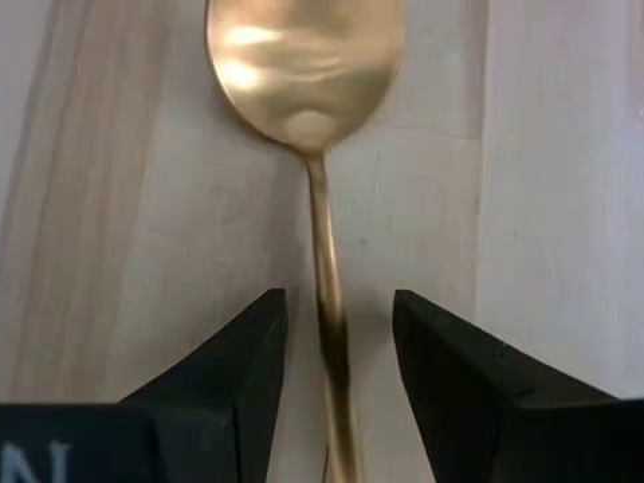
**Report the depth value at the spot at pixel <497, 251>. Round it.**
That's 11 cm.

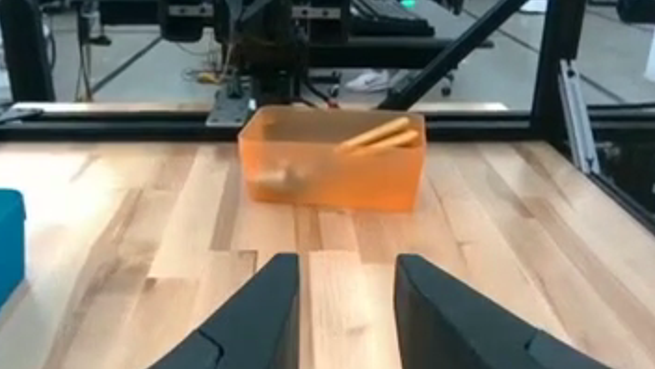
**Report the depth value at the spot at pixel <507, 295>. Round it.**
That's 47 cm.

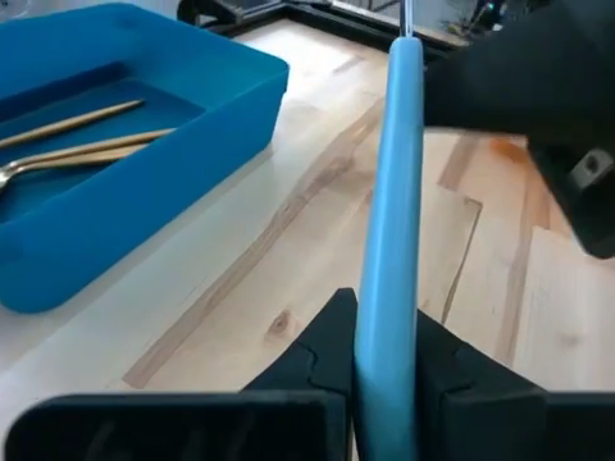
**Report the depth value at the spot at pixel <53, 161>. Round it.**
That's 29 cm.

